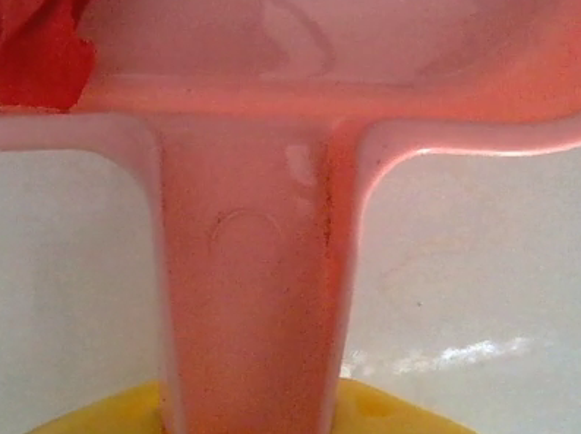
1. What depth does the camera see the spot at <460, 143> at (inches)?
2.7 inches.
2. Hey, which is nearer the camera, the spot at <318, 195> or the spot at <54, 386>?
The spot at <318, 195>.
3. Distance of the spot at <403, 320> from camera < 1.9 inches?
Nope.
4. Distance from the spot at <318, 195> to the spot at <403, 320> (inches)?
2.0 inches.
5. Estimate depth: the spot at <338, 113>. (Unit: inches)
3.6 inches.
